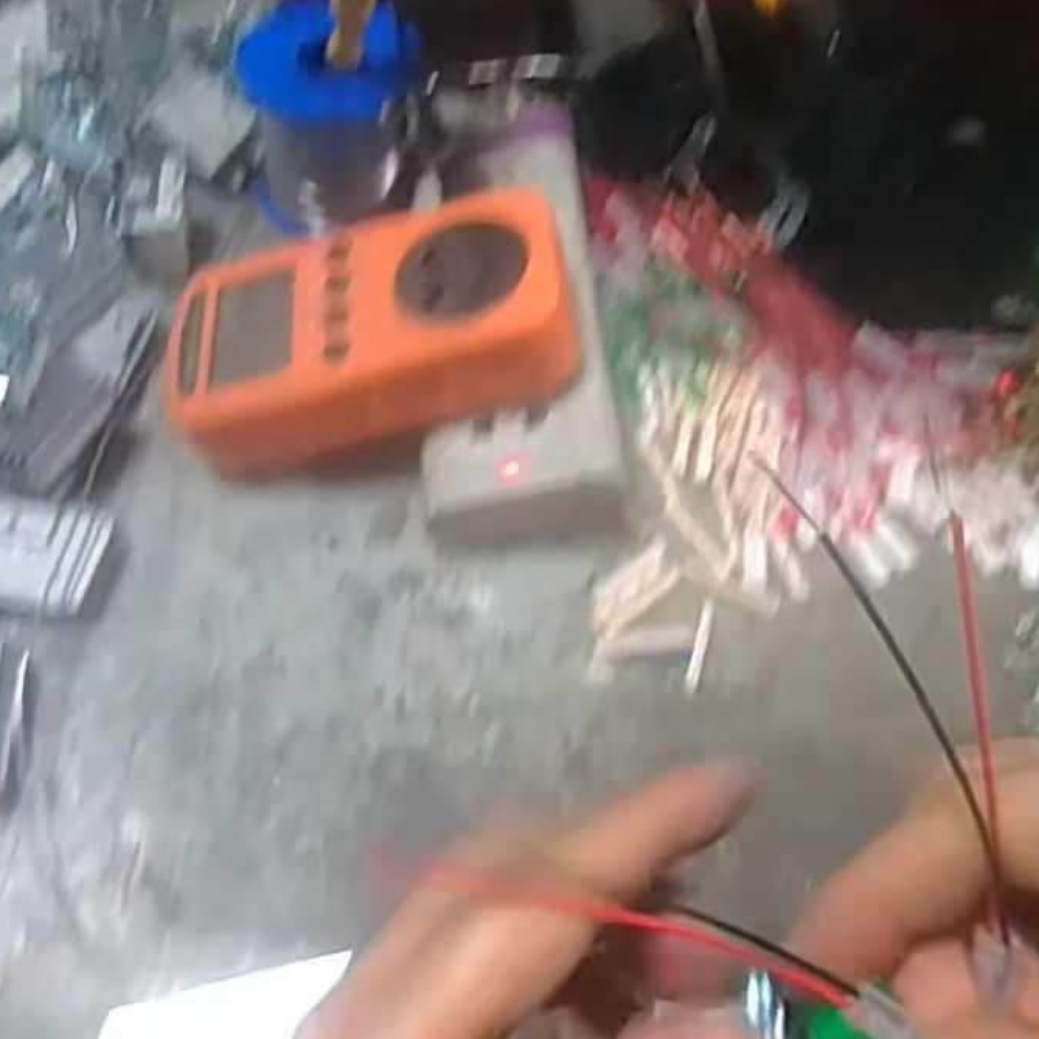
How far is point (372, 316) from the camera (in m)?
0.321
